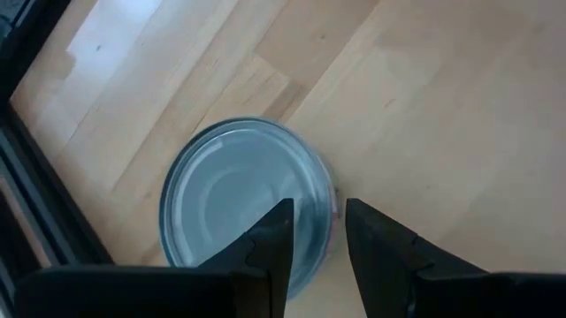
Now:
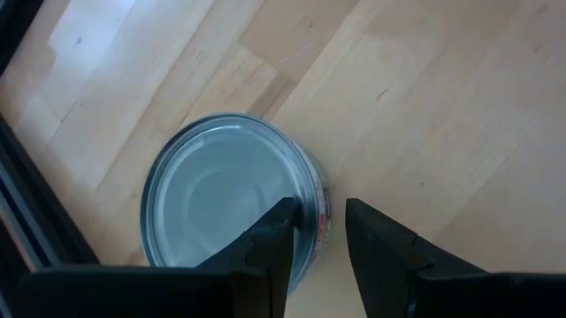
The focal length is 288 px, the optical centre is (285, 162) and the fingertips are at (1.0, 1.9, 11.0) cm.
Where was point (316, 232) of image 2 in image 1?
[328, 232]
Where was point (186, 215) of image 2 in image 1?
[204, 212]
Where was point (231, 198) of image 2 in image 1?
[249, 196]
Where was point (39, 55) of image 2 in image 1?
[59, 60]
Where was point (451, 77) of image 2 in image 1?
[454, 89]
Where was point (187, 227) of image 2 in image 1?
[204, 225]
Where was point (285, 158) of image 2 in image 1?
[299, 159]
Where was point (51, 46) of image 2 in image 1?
[71, 52]
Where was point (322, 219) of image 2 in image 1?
[333, 220]
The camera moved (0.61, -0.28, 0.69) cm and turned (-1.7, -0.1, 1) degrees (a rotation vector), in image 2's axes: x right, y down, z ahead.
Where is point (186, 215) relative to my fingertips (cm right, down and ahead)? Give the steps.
In image 1: (204, 212)
Lens distortion: small
Corrected for the turn = (204, 212) rotated by (1.7, 0.1, -1) degrees = (206, 205)
Parallax in x = 206 - 186 = 20 px
Pixels from centre = 206 - 285 = -79 px
Depth = (focal length × move right - pixels from centre × move ahead) / parallax = (288 × 0.61 - (-79) × 0.69) / 20 = (175.68 - (-54.51)) / 20 = 230.19 / 20 = 11.5 cm
Right of the camera = (x - centre x) × depth / focal length = (186 - 285) × 11.5 / 288 = -4.0 cm
Down from the camera = (y - centre y) × depth / focal length = (215 - 162) × 11.5 / 288 = 2.1 cm
From the fingertips = (right, down, depth) - fingertips = (-4.0, 2.1, 11.5) - (1.0, 1.9, 11.0) = (-5.0, 0.2, 0.5) cm
Between the fingers? no
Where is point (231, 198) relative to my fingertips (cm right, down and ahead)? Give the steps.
In image 1: (249, 196)
Lens distortion: small
Corrected for the turn = (249, 196) rotated by (1.7, 0.1, -1) degrees = (250, 188)
Parallax in x = 250 - 231 = 19 px
Pixels from centre = 250 - 285 = -35 px
Depth = (focal length × move right - pixels from centre × move ahead) / parallax = (288 × 0.61 - (-35) × 0.69) / 19 = (175.68 - (-24.15)) / 19 = 199.83 / 19 = 10.5 cm
Right of the camera = (x - centre x) × depth / focal length = (231 - 285) × 10.5 / 288 = -2.0 cm
Down from the camera = (y - centre y) × depth / focal length = (198 - 162) × 10.5 / 288 = 1.3 cm
From the fingertips = (right, down, depth) - fingertips = (-2.0, 1.3, 10.5) - (1.0, 1.9, 11.0) = (-3.0, -0.6, -0.5) cm
Between the fingers? maybe
